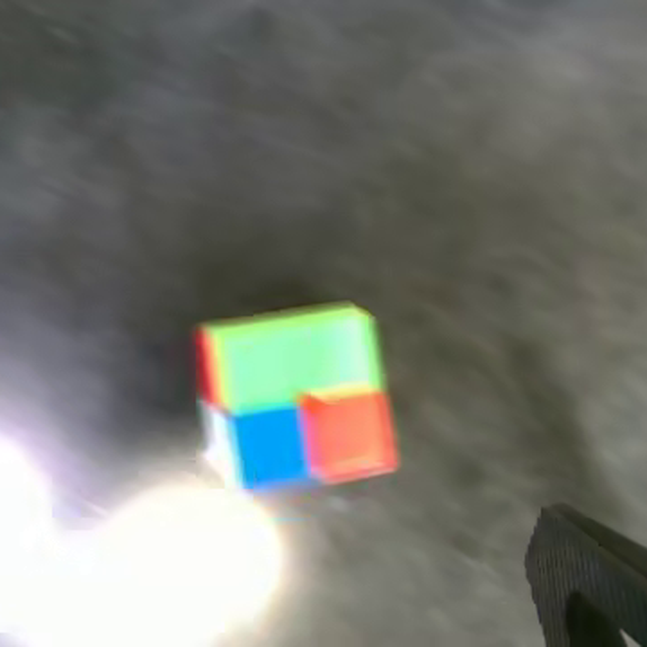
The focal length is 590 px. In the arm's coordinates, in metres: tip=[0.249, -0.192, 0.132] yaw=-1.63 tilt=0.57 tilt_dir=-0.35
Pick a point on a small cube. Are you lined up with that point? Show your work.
Small cube: at (297, 396)
Spot straight below the gripper: (193, 422)
Offset right in the picture ≈ 0.030 m
Offset up in the picture ≈ 0.014 m
Picture right, in the arm's axes = (cos(yaw), sin(yaw)) = (cos(-1.63), sin(-1.63)) = (-0.059, -0.998)
Picture up, in the arm's axes = (-sin(yaw), cos(yaw)) = (0.998, -0.059)
Move = offset right · picture right + offset up · picture up = 0.030 · (-0.059, -0.998) + 0.014 · (0.998, -0.059) = (0.012, -0.031) m
Target = tip + move = (0.249, -0.192) + (0.012, -0.031) = (0.261, -0.223) m
Length of the move = √(0.012² + (-0.031)²) = 0.033 m
Lined up (within 0.02 m)? 0.033 ≥ 0.02, so no
